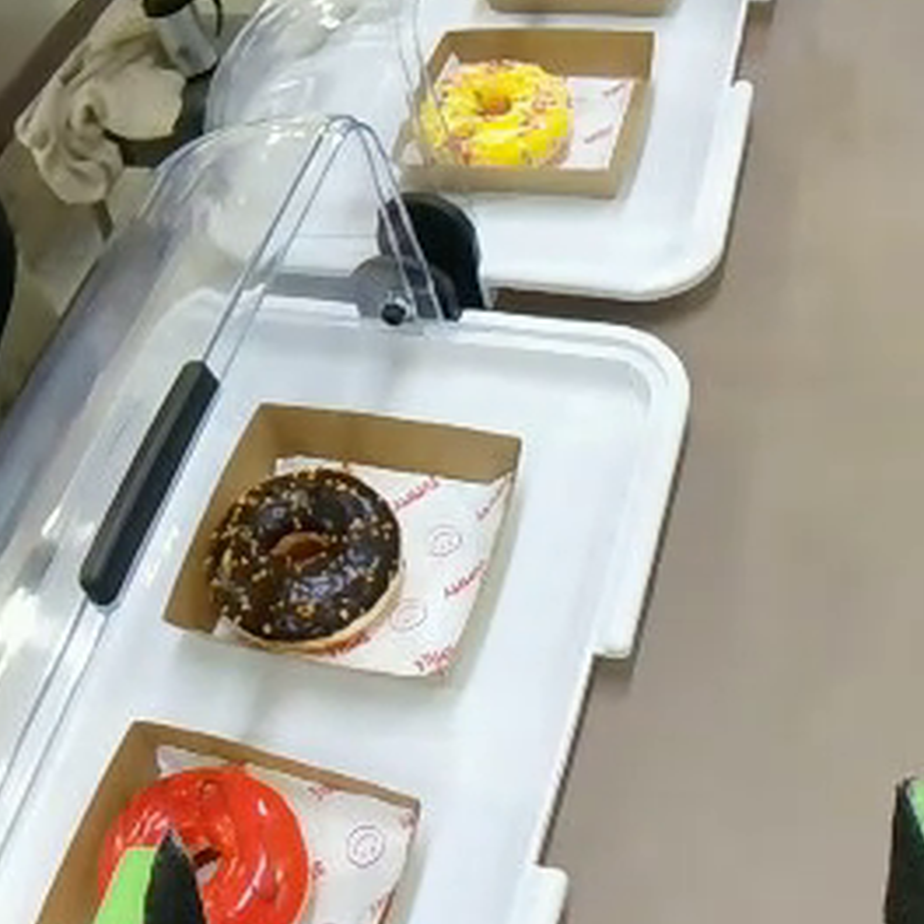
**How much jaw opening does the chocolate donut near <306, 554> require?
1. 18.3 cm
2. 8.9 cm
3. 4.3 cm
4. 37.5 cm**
2. 8.9 cm

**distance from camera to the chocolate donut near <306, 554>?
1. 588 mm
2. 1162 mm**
1. 588 mm

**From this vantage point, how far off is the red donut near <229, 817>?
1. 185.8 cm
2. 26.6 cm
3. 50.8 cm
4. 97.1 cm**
3. 50.8 cm

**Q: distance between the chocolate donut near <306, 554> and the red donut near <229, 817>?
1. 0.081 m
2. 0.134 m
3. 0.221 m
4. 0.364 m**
2. 0.134 m

